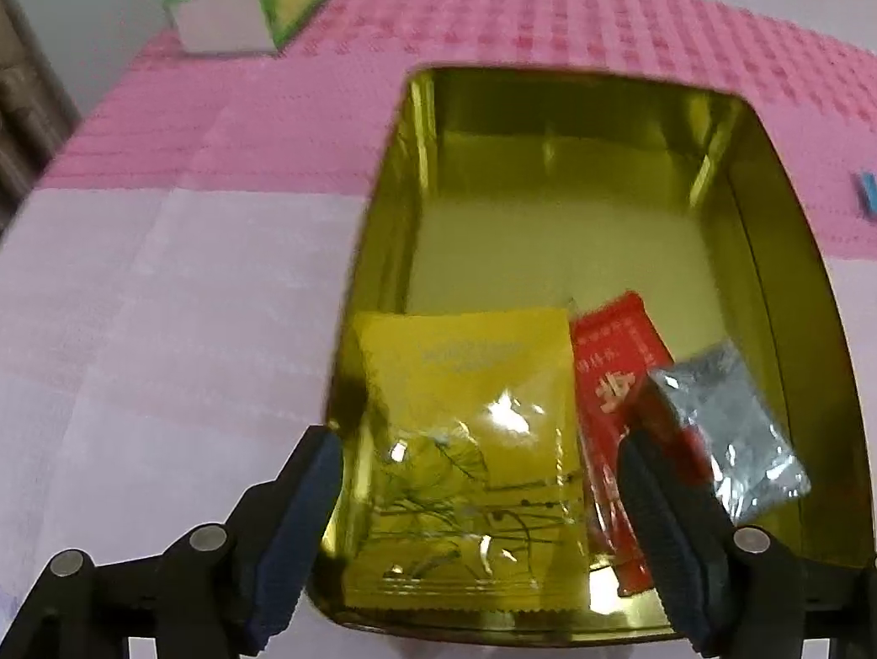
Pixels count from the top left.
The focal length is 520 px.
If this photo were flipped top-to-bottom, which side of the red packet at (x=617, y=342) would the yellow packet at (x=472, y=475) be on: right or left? left
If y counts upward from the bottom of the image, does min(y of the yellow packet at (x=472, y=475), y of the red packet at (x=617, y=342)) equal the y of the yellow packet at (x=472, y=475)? yes
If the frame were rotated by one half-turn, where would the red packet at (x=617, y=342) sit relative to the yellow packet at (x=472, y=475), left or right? left
